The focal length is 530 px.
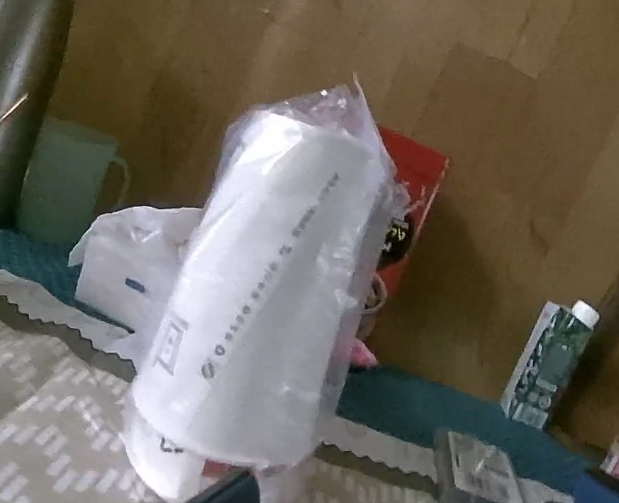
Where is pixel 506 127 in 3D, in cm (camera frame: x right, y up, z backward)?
(18.6, 12.7, -48.6)

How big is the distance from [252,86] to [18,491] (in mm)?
427

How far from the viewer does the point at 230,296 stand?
0.608ft

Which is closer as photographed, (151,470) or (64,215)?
(151,470)

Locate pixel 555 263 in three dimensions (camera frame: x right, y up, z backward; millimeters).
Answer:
(251, -7, -503)

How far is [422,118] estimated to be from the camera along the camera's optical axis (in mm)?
495

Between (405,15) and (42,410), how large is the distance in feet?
1.482

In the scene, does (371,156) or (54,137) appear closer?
(371,156)

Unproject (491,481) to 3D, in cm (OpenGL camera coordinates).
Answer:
(10.4, -13.3, -27.3)

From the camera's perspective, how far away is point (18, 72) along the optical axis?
0.398m

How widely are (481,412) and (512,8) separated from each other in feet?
1.308

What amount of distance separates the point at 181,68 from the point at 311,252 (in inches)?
15.69

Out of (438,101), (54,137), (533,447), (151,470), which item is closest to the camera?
(151,470)

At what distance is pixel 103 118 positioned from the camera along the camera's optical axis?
20.39 inches

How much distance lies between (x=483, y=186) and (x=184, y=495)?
1.352 feet

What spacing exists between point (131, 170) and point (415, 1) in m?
0.324

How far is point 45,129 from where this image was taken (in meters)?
0.444

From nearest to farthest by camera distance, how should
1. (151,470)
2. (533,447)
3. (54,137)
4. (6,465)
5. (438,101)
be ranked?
(6,465) < (151,470) < (533,447) < (54,137) < (438,101)

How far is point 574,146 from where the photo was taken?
0.479 m

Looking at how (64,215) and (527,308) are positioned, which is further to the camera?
(527,308)

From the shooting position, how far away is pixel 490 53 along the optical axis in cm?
47.6

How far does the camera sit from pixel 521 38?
1.541 ft

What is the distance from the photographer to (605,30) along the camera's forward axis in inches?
18.04
